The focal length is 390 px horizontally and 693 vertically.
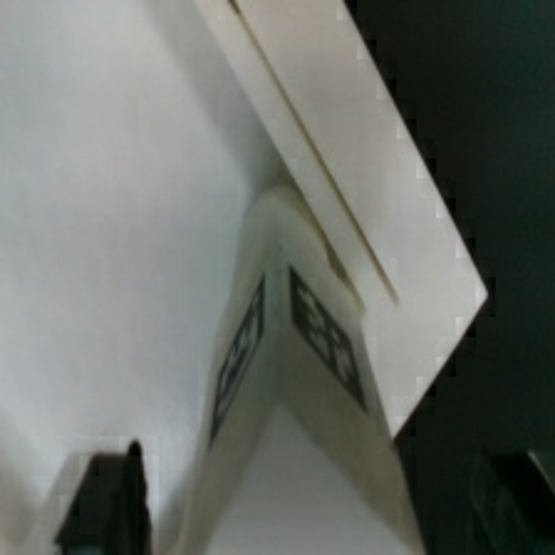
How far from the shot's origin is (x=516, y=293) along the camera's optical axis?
0.16m

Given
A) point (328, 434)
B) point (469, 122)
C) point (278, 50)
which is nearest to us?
point (328, 434)

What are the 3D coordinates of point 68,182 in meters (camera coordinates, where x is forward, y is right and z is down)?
(0.139, -0.076, -0.018)

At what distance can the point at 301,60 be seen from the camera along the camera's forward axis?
10.9cm

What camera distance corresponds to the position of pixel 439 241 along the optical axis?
4.75 inches

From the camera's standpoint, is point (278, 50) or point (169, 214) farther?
point (169, 214)

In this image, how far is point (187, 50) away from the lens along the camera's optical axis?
0.13 meters

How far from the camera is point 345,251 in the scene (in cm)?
12.1

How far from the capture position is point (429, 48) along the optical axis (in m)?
0.14

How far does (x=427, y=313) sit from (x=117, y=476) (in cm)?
9.4

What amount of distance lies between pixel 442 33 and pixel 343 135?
0.05 meters

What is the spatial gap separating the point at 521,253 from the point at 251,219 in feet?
0.35

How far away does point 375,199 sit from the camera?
0.385ft

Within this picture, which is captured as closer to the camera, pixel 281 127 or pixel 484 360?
pixel 281 127

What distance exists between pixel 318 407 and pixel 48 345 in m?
0.13

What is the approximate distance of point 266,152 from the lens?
0.458 ft

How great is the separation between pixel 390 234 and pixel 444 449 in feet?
0.26

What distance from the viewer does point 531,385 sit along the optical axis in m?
0.17

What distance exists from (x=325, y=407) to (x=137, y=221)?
0.327 ft

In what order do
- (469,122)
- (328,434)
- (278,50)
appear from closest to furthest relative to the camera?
(328,434) → (278,50) → (469,122)

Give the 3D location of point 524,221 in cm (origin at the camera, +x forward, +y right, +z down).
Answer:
(15.1, 9.3, -1.1)

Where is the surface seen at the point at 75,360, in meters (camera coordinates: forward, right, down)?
(0.153, -0.080, 0.019)

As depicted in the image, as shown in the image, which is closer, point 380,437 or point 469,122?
point 380,437
